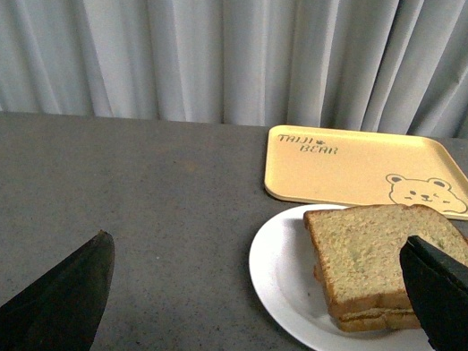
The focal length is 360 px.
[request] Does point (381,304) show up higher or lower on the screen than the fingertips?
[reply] lower
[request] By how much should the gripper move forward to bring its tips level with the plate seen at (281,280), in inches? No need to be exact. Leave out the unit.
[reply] 7
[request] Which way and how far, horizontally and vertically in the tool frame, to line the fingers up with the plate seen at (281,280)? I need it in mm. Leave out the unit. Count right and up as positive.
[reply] [53, -218]
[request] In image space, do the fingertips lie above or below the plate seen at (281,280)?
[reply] above
